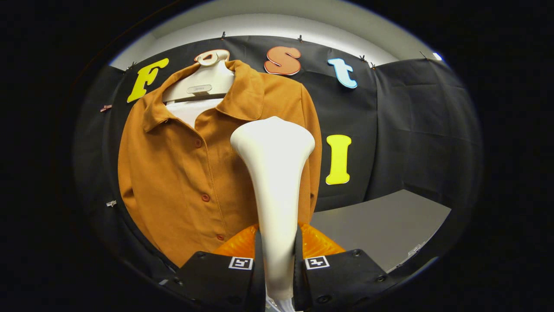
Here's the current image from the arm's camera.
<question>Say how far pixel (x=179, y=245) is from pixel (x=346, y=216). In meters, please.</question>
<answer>about 0.428 meters</answer>
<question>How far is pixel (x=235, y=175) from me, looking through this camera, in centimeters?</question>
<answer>about 20.4 centimeters</answer>
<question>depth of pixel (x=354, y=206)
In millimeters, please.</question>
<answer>about 395 millimeters</answer>
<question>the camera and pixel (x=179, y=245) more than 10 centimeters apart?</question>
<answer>yes</answer>
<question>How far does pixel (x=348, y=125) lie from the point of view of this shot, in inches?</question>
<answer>about 28.5 inches</answer>
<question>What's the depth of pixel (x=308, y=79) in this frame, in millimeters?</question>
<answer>about 621 millimeters</answer>
